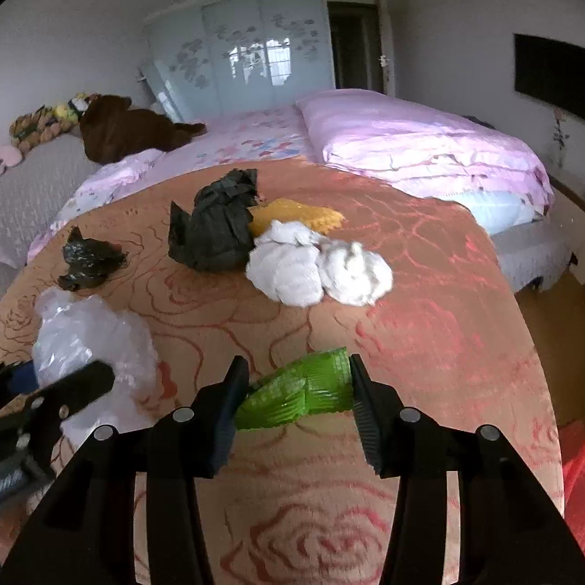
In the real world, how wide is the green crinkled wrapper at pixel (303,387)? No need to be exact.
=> About 2 centimeters.
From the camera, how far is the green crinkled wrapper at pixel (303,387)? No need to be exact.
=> About 10 centimeters.
